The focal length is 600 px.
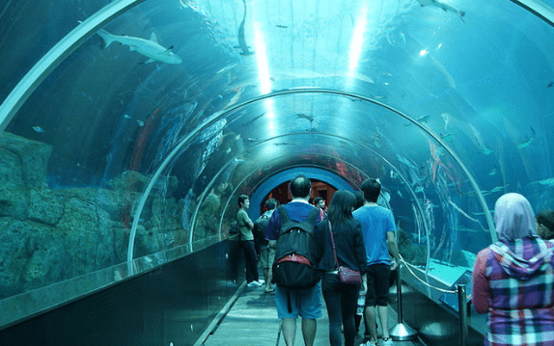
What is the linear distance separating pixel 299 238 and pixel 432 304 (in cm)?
248

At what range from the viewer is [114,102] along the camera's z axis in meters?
6.79

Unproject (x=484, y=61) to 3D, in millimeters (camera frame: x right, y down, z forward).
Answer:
(2439, -1312, 7019)

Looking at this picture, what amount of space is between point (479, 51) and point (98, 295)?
5.05 m

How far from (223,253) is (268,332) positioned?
11.4 feet

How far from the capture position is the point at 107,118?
682 cm

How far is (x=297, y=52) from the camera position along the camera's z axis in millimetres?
8406

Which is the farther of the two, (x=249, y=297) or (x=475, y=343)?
(x=249, y=297)

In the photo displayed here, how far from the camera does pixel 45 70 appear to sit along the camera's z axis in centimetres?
447

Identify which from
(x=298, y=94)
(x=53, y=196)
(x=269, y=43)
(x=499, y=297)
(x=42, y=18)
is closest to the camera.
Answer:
(x=499, y=297)

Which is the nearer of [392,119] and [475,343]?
[475,343]

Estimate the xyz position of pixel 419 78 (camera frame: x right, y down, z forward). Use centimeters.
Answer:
(204, -136, 859)

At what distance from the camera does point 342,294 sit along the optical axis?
20.2 ft

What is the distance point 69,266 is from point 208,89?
382 centimetres

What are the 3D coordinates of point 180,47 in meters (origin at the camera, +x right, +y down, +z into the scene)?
(-1.12, -1.46, 7.00)

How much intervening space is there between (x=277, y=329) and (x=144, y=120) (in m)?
3.67

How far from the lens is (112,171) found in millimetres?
7554

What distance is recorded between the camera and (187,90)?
8555 millimetres

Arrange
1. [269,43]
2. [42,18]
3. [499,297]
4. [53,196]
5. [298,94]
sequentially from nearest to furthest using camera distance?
[499,297] < [42,18] < [53,196] < [269,43] < [298,94]

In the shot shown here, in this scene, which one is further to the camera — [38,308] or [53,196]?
[53,196]

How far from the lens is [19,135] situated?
4933 millimetres

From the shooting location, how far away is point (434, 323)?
7.21m

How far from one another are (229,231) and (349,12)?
14.7 metres
